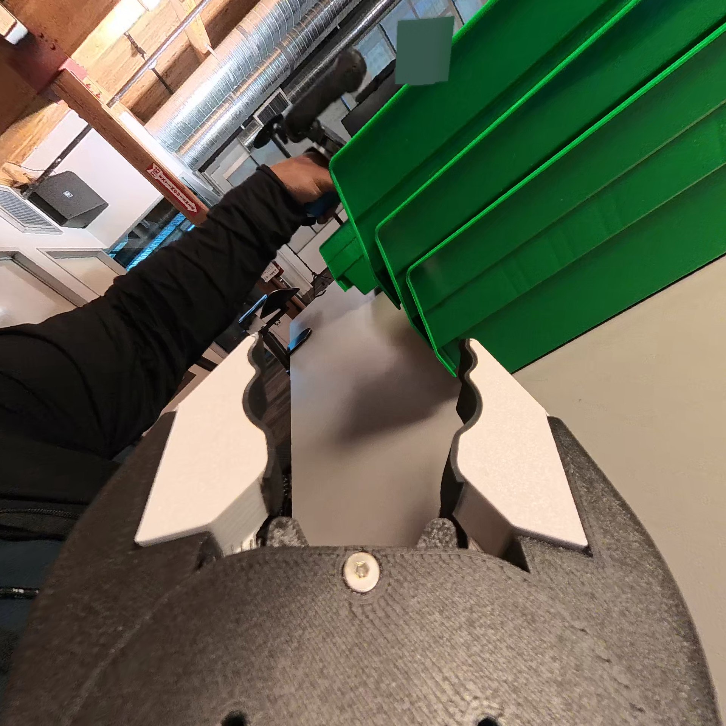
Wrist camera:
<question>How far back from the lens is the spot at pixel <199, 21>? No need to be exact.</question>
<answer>3.2 meters</answer>
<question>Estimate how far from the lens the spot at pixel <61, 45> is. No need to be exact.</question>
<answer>2.1 meters</answer>
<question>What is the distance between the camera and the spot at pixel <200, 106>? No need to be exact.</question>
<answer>3.8 meters</answer>
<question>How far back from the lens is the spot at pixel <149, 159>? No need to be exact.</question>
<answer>2.5 meters</answer>
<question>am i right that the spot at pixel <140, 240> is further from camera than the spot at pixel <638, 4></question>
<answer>yes</answer>
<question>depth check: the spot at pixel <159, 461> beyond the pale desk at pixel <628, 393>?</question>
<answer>no</answer>
